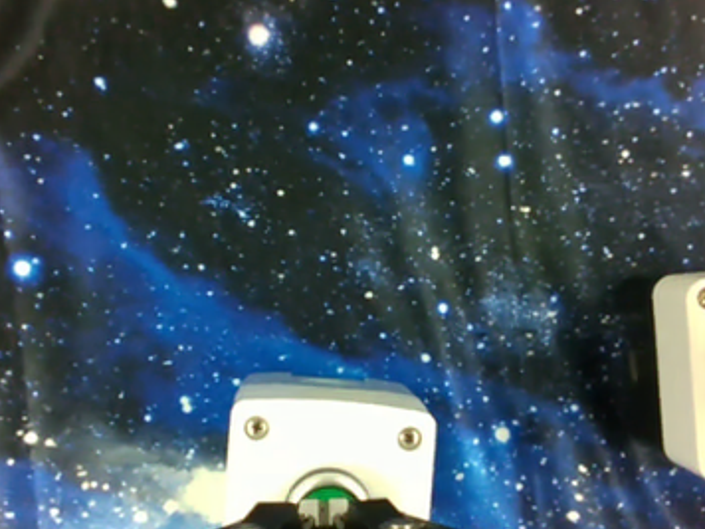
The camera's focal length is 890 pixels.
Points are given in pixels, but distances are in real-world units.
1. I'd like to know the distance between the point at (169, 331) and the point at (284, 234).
0.062 m
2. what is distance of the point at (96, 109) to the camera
0.360 m
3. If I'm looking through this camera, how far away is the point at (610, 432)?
0.375 m
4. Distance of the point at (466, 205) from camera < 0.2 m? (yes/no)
no
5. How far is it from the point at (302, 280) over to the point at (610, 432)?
0.144 m
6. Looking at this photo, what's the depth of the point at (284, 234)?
0.366 m
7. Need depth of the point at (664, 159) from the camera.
0.376 m
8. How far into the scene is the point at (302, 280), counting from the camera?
0.367 m
